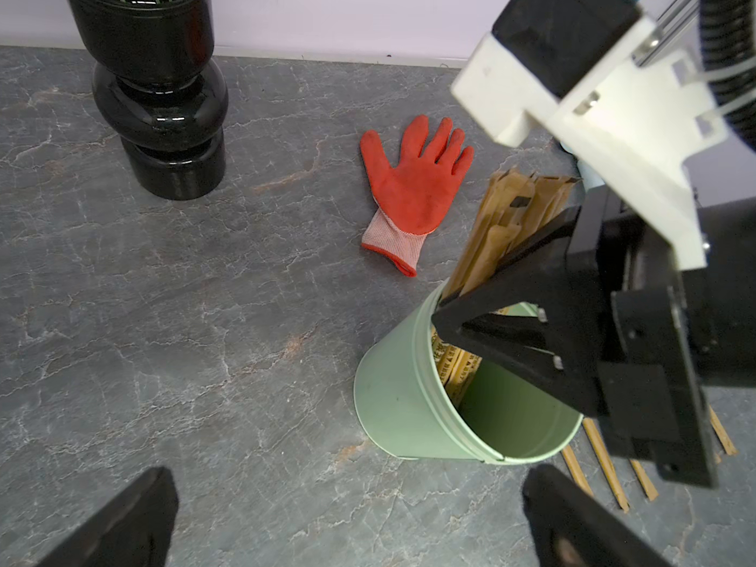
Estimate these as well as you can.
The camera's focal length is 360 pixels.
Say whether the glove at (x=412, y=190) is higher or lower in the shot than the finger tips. higher
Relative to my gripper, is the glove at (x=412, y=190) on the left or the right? right
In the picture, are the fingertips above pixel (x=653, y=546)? yes
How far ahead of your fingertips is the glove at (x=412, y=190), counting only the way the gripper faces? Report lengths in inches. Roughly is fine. around 15 in
